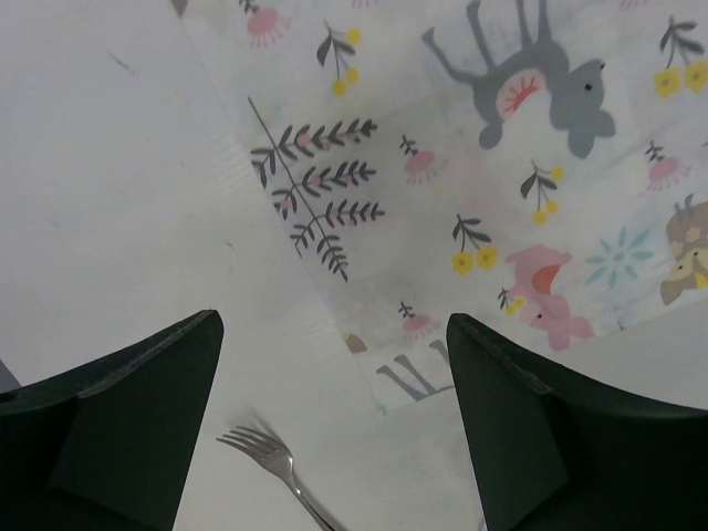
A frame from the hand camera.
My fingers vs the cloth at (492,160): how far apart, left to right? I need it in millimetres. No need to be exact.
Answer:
85 to the right
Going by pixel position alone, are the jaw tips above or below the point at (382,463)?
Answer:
above
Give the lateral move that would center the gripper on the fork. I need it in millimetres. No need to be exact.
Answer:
58 to the left
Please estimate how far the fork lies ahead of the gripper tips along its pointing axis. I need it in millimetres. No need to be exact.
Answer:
18
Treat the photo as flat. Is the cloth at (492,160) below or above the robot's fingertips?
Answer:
above
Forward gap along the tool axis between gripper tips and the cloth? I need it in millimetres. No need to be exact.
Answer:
121
